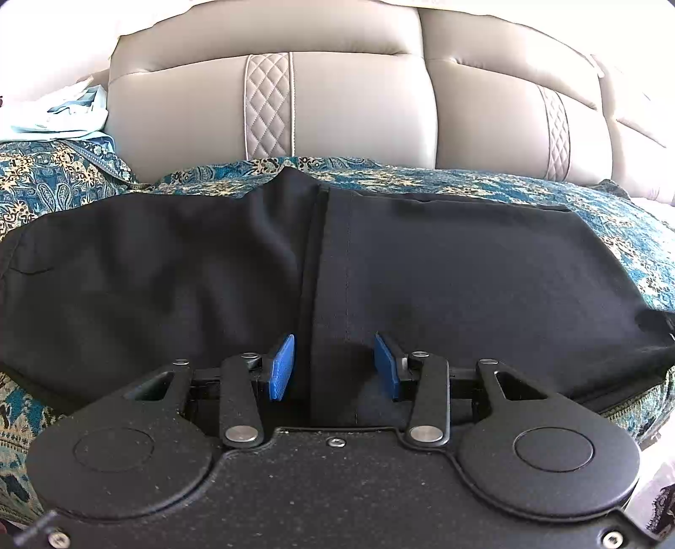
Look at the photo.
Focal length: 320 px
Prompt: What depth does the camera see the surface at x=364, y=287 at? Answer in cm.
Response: 20.7 centimeters from the camera.

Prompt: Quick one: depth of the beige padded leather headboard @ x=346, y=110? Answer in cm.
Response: Maybe 52.9 centimeters.

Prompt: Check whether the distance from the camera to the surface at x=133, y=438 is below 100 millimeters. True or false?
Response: True

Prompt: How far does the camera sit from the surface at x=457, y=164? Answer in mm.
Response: Its depth is about 612 millimeters.

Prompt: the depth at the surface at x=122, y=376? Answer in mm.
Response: The surface at x=122, y=376 sits about 129 millimeters away.

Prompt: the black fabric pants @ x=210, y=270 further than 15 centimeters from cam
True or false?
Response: True

